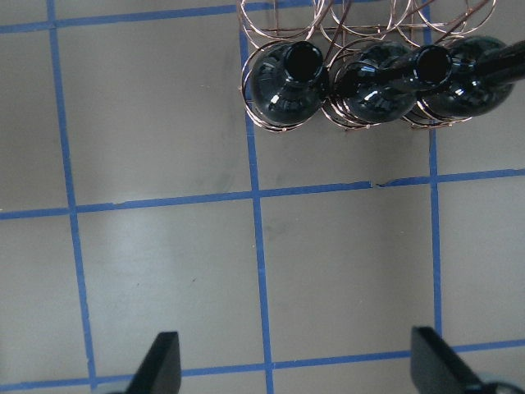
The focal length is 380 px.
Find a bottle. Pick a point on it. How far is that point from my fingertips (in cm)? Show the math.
Where the fingertips would meet: pixel (293, 337), depth ≈ 16.0 cm
Bottle: pixel (289, 84), depth ≈ 25.1 cm
Forward = object depth − fingertip depth = 25.1 − 16.0 = 9.1 cm
Right of the fingertips ≈ 0.4 cm
Down from the fingertips ≈ -13.3 cm
Distance = √(forward² + right² + down²) = √(9.1² + 0.4² + (-13.3)²) = 16.1 cm
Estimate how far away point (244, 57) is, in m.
0.487
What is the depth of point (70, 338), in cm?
51.9
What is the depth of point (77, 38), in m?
0.483
